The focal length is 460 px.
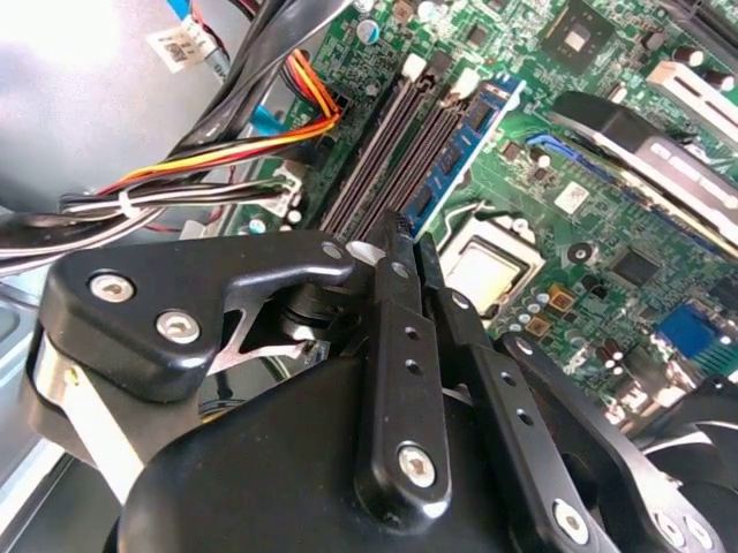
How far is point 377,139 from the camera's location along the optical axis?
19.3 cm

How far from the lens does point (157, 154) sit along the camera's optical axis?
0.223m

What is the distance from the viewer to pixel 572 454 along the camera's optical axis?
0.098 m

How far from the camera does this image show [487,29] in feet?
0.595

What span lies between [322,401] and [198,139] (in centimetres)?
11.3

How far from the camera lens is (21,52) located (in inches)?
8.08

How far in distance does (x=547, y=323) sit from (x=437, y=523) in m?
0.196

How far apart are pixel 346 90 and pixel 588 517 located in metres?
0.174

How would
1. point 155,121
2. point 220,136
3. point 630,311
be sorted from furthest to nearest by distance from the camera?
point 630,311 → point 155,121 → point 220,136

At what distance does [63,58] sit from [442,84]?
17.1 cm

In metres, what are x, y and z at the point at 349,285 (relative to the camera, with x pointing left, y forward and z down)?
(0.004, 0.116, 0.003)

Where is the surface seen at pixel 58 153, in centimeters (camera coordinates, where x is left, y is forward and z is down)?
(15.2, 22.2, -5.9)

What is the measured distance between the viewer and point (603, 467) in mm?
91

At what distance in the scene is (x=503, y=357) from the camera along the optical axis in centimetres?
10.1

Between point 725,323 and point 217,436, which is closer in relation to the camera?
point 217,436

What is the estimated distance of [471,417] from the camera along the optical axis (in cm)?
8.8

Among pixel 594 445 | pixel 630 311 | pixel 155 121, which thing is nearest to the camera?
pixel 594 445

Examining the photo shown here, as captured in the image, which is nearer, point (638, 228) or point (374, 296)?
point (374, 296)

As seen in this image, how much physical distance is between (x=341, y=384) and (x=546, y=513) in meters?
0.038

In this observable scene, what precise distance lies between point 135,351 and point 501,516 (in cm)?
6.0

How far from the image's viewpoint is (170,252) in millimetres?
86

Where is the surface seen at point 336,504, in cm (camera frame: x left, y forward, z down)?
(0.4, 6.1, 3.1)

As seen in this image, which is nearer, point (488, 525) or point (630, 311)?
point (488, 525)
